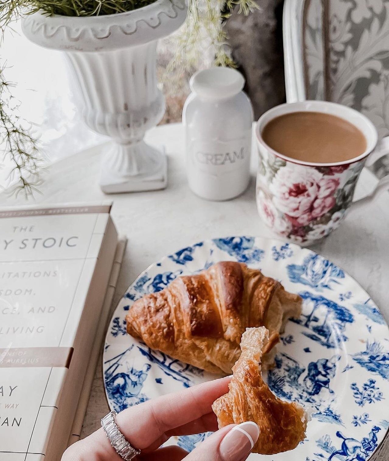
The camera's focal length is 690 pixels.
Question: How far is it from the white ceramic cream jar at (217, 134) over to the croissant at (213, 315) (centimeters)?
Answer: Around 15.9 cm.

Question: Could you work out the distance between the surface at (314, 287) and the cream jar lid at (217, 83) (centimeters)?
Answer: 17.8 cm or so.

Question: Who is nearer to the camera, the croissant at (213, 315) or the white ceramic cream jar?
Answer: the croissant

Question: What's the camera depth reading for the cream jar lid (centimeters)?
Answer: Approximately 54.8 cm.

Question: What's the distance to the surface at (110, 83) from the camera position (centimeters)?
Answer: Somewhere near 54.7 cm.

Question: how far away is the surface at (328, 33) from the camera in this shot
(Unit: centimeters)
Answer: Somewhere near 68.0 cm.

